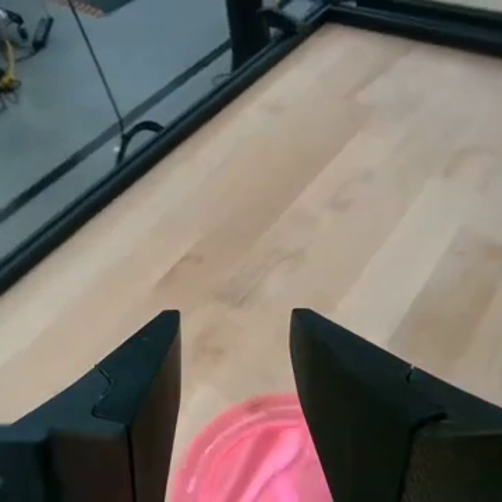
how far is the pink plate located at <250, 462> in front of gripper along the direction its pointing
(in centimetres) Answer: The forward distance from the fingertips along the gripper's axis to the pink plate located at <250, 462> is 14.2 centimetres.
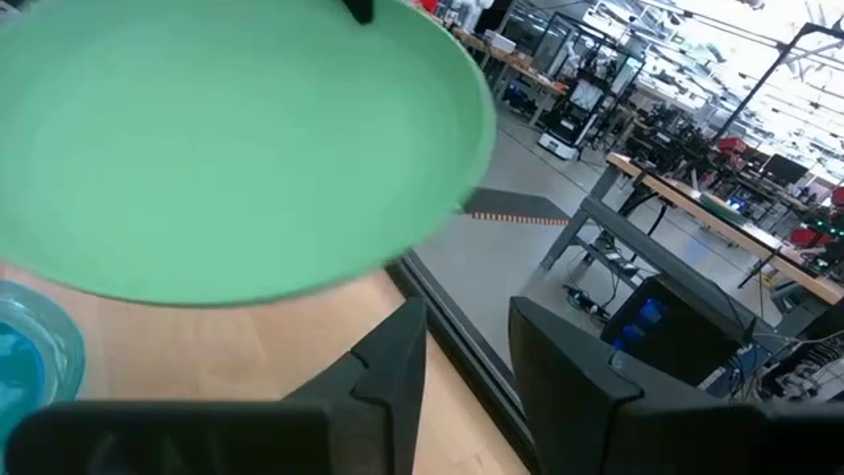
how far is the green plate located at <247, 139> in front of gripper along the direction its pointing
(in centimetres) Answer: The forward distance from the fingertips along the gripper's axis to the green plate located at <247, 139> is 14.7 centimetres.
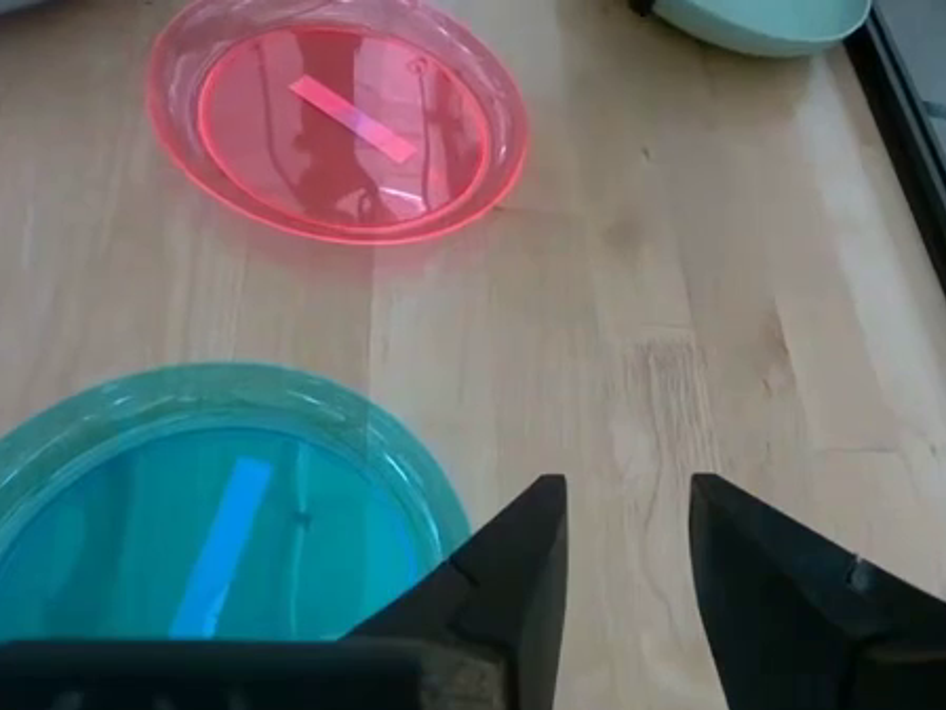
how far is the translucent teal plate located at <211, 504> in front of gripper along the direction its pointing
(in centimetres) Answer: The forward distance from the fingertips along the gripper's axis to the translucent teal plate located at <211, 504> is 9.4 centimetres.
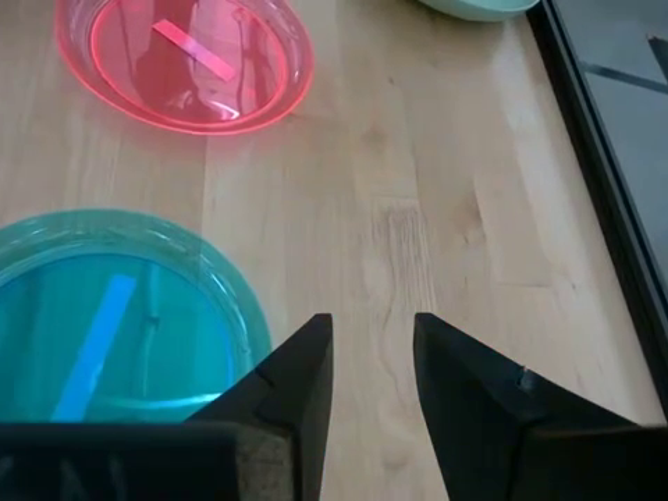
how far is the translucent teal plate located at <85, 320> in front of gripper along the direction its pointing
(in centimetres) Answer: The forward distance from the fingertips along the gripper's axis to the translucent teal plate located at <85, 320> is 9.0 centimetres.
